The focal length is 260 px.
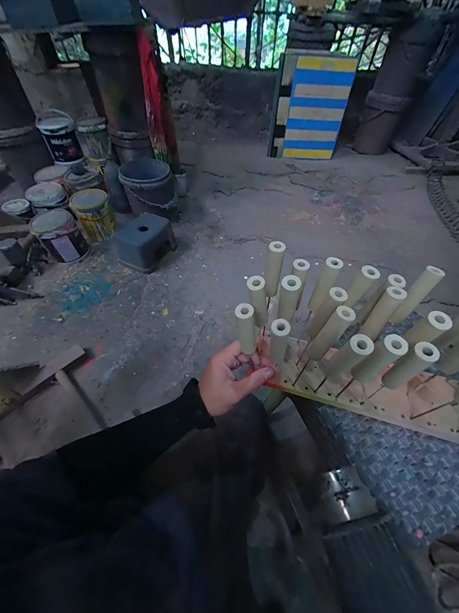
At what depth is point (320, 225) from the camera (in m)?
1.537

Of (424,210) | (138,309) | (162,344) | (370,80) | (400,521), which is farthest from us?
(370,80)

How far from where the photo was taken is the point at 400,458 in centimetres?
34.4

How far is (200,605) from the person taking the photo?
350mm

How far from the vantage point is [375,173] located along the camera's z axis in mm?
2000

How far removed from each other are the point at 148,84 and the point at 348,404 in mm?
1575

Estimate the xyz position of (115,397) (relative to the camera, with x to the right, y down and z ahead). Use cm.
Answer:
(-39.8, 31.8, 90.1)

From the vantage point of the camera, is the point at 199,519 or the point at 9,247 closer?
the point at 199,519

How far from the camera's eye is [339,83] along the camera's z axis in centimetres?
183.8

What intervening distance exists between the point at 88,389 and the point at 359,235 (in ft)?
4.931

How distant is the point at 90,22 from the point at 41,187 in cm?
86.0

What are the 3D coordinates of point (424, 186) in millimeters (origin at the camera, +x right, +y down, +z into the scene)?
(1322, -813, 1739)

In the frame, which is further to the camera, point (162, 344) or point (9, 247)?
point (9, 247)

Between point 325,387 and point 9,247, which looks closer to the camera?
point 325,387

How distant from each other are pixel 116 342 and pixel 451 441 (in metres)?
1.012

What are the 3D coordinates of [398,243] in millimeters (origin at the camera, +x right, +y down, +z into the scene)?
(887, -331, 1351)

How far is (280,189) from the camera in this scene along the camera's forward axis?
181.8cm

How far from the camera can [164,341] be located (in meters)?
1.025

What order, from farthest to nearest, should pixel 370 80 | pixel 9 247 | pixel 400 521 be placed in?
pixel 370 80 > pixel 9 247 > pixel 400 521

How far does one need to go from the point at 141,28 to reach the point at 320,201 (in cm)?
124.7

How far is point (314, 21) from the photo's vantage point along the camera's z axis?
5.556ft

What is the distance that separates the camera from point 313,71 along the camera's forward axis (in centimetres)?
179.2

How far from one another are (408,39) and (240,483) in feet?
9.102
